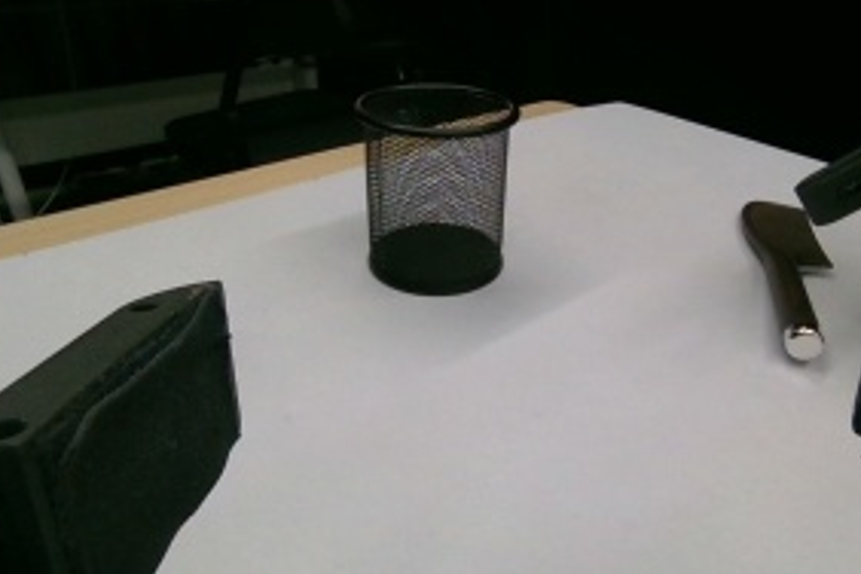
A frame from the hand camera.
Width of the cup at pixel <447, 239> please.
3.0 inches.

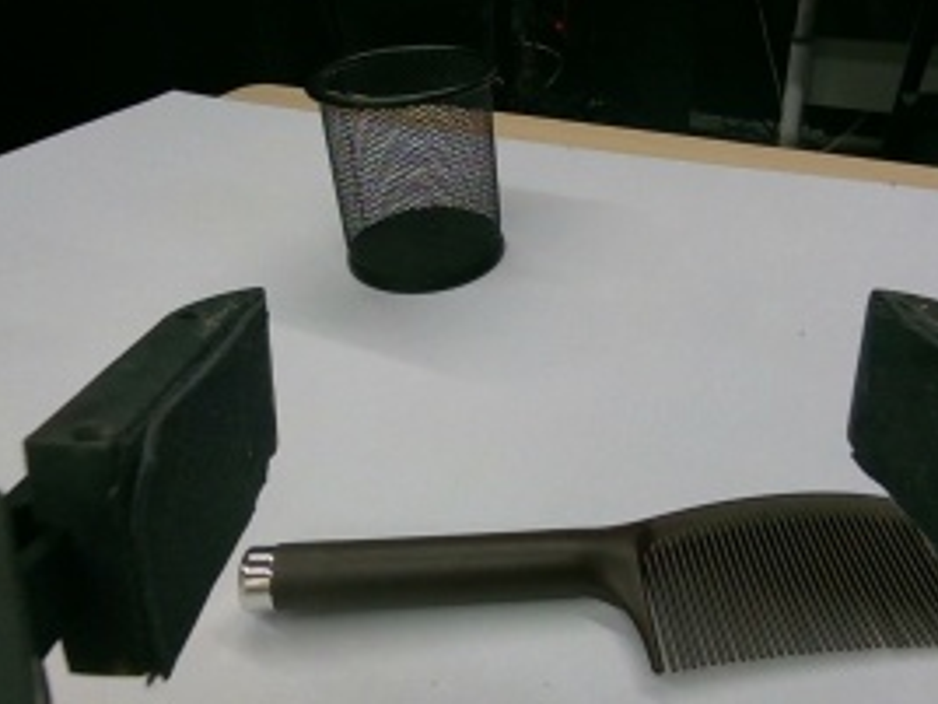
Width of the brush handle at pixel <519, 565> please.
0.7 inches.

